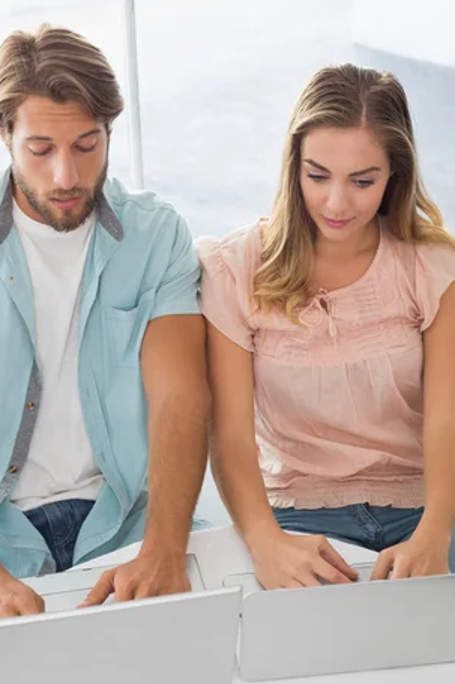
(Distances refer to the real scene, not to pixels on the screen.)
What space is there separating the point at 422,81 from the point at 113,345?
15.7 feet

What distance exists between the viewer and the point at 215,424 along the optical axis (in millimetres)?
1765

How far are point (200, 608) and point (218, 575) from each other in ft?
1.05

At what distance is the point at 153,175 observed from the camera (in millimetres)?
5503

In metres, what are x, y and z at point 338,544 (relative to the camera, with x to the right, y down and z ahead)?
(0.15, 0.27, 1.53)

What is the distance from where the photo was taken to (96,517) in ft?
5.89

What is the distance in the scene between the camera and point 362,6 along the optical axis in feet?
19.6

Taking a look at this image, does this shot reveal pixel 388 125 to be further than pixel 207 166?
No

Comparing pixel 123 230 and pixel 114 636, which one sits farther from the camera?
pixel 123 230

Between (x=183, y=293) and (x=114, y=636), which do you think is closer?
(x=114, y=636)

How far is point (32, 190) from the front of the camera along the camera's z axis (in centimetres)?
170

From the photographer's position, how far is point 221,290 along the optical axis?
5.88 feet

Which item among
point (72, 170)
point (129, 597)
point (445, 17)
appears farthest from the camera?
point (445, 17)

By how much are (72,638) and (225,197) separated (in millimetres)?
4167

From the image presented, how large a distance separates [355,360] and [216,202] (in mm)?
3427

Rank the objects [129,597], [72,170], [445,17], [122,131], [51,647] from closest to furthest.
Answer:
1. [51,647]
2. [129,597]
3. [72,170]
4. [122,131]
5. [445,17]

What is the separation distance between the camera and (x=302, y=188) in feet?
5.78

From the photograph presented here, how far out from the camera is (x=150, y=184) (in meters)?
5.45

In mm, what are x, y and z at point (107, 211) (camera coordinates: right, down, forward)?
(-186, -202, 1805)

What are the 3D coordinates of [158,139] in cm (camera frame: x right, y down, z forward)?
(-34, -99, 571)

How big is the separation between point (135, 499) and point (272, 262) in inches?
17.3

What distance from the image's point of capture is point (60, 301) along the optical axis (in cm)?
179

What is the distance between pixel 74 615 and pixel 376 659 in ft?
1.16
